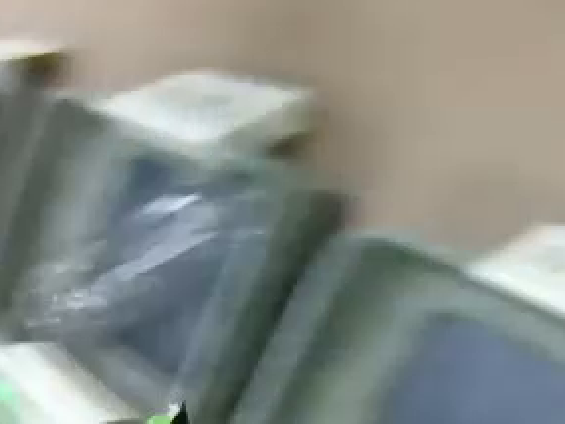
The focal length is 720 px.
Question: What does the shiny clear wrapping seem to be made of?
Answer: It seems to be made of thin, clear plastic.

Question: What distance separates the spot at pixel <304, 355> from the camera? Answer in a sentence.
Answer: From where the picture was taken, the spot at pixel <304, 355> is about 43.9 cm away.

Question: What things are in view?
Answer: Grey bins, clear plastic wrapping, white box-like objects, a plain beige-brown surface

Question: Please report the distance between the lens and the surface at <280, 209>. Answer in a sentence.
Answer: Looking through the camera, the surface at <280, 209> is about 47.0 cm away.

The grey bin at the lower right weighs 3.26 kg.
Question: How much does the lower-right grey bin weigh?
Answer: The lower-right grey bin weighs 3.26 kg.

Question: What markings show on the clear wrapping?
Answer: It has bright, whitish streaks of reflected light.

